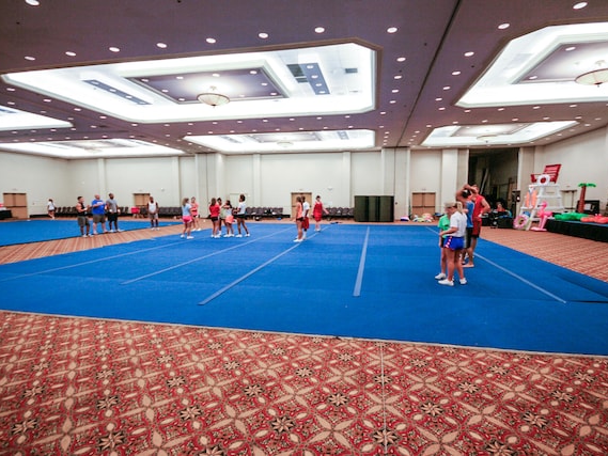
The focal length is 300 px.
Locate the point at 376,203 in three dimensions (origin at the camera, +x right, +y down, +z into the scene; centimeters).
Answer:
(507, -171, 2096)

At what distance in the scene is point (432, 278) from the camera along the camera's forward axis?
580 centimetres

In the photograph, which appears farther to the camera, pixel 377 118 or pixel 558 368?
pixel 377 118

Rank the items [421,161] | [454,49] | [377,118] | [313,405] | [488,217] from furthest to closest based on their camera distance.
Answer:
[421,161] > [488,217] > [377,118] > [454,49] > [313,405]

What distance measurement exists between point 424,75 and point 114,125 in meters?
14.5

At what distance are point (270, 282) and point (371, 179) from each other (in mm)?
19031

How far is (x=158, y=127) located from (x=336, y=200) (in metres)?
13.0

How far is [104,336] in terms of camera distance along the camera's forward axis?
361 centimetres

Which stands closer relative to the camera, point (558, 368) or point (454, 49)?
point (558, 368)

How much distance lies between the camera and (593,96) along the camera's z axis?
11.3 meters

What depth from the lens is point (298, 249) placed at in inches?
364

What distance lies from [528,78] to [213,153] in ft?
64.9

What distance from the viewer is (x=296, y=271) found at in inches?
253

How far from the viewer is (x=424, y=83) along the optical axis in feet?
32.5

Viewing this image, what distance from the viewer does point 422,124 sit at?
1499 centimetres

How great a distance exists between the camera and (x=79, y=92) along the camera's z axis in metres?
12.4

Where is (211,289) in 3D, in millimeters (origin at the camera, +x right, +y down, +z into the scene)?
(-1563, 1047, 5212)

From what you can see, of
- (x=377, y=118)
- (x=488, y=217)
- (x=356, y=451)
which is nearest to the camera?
(x=356, y=451)

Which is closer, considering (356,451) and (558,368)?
(356,451)

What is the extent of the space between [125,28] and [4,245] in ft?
29.3

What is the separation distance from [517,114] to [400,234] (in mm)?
7467

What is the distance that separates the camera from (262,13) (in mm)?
6180

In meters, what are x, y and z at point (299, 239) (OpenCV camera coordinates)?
(-0.14, 0.43, 11.11)
